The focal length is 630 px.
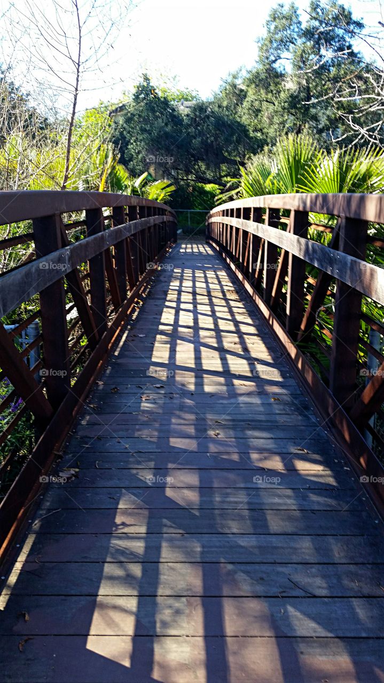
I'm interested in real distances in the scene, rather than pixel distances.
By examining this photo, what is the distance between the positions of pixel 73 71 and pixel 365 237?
19.7 ft

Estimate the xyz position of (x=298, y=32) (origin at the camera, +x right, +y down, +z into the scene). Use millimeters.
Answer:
(4862, -14062, 28641)

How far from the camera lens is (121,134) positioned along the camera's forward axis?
31609 mm

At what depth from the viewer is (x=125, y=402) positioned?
4.18 metres

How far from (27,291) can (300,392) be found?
91.1 inches

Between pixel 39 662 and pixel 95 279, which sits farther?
pixel 95 279

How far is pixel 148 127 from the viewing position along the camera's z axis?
29.7 metres

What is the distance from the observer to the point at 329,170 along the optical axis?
539cm

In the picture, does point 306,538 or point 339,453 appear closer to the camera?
point 306,538

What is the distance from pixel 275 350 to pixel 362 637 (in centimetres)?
349

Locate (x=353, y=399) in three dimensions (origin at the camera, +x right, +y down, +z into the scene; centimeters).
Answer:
(90, 32, 351)

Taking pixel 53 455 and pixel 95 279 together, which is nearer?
pixel 53 455

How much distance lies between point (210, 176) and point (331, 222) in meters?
27.8

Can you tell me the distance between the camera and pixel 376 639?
2.06 metres

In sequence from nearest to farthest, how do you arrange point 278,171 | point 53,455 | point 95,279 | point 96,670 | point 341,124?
point 96,670 → point 53,455 → point 95,279 → point 278,171 → point 341,124

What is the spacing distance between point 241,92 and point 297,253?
30580 mm

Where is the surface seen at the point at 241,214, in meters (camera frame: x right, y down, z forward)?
(0.71, -1.82, 9.04)

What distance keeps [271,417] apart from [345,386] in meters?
0.61

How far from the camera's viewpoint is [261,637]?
2.07 metres

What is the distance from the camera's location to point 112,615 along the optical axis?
7.11 ft

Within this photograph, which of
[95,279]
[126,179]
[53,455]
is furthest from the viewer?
[126,179]

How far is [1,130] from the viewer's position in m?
8.79

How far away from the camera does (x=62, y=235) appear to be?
11.2ft
